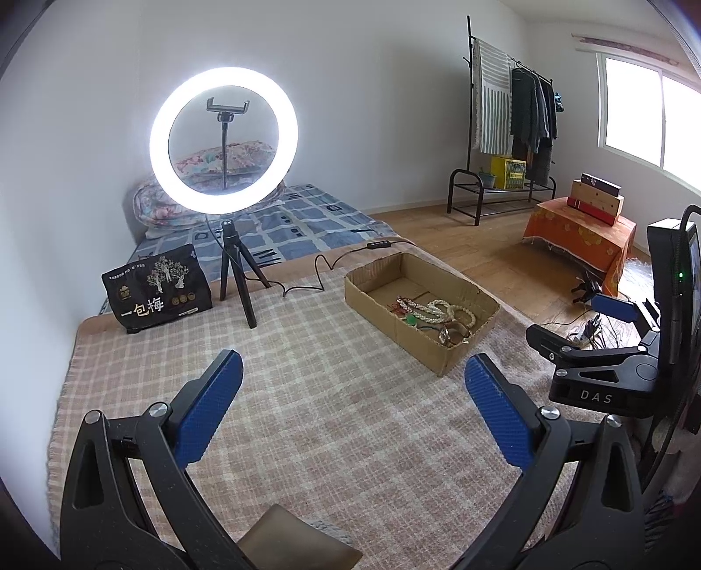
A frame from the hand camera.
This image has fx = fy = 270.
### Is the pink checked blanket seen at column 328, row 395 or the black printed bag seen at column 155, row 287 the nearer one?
The pink checked blanket.

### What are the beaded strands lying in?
An open cardboard box

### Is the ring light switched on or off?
Switched on

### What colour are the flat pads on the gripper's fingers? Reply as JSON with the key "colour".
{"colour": "blue"}

